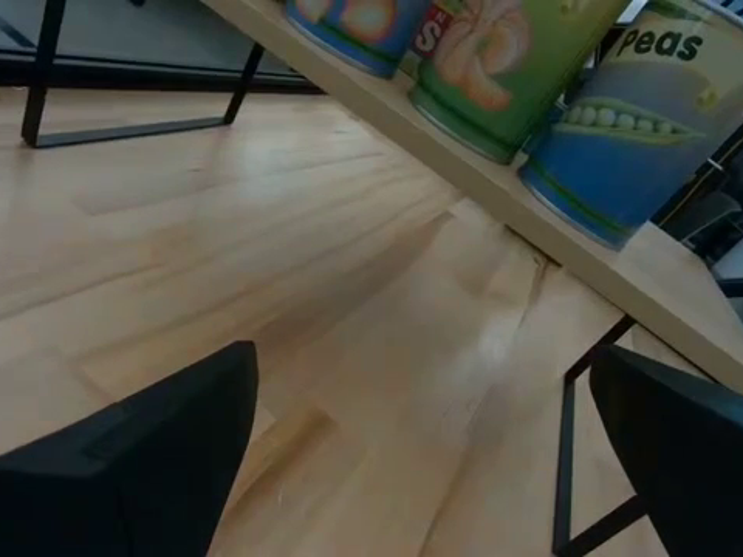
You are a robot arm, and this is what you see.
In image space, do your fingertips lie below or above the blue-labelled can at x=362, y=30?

Below

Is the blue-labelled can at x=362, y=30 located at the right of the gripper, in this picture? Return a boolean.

False

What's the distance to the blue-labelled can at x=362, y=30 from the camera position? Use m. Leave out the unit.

0.236

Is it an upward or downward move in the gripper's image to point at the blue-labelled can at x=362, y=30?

up

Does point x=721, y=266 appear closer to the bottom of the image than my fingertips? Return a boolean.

False

